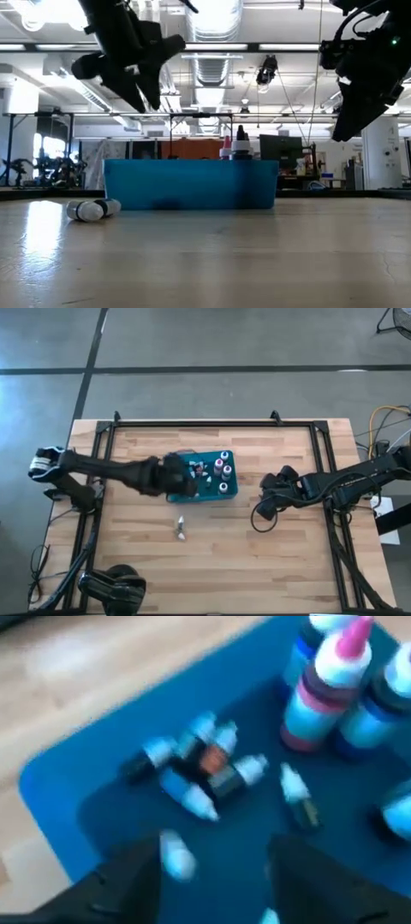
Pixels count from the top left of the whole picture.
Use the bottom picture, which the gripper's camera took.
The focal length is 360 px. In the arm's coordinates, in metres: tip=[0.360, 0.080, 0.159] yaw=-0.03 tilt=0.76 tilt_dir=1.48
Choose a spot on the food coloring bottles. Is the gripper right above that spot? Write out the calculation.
Food coloring bottles: at (349, 682)
Where the gripper would land: (188, 898)
Offset right in the picture ≈ 0.087 m
Offset up in the picture ≈ 0.106 m
Picture right, in the arm's axes = (cos(yaw), sin(yaw)) = (cos(-0.03), sin(-0.03)) = (1.000, -0.030)
Picture up, in the arm's axes = (-sin(yaw), cos(yaw)) = (0.030, 1.000)
Move = offset right · picture right + offset up · picture up = 0.087 · (1.000, -0.030) + 0.106 · (0.030, 1.000) = (0.090, 0.103) m
Goal = tip + move = (0.360, 0.080) + (0.090, 0.103) = (0.450, 0.183) m
Length of the move = √(0.090² + 0.103²) = 0.137 m
Lined up (within 0.02 m)? 0.137 ≥ 0.02, so no
